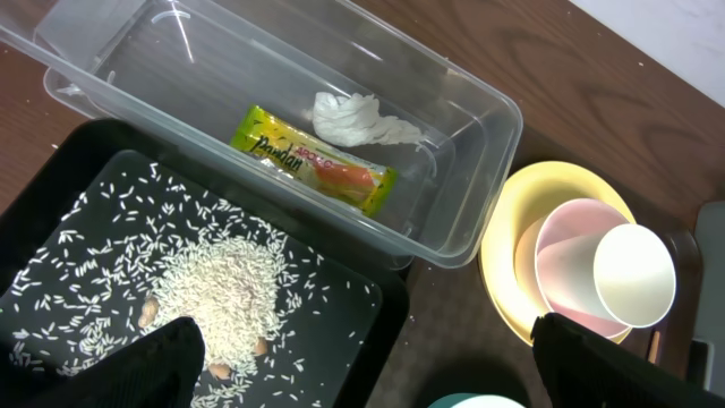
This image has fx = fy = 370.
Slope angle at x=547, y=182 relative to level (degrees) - 23°
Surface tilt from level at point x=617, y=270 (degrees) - 8°
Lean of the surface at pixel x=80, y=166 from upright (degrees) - 29°
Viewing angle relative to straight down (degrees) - 17°
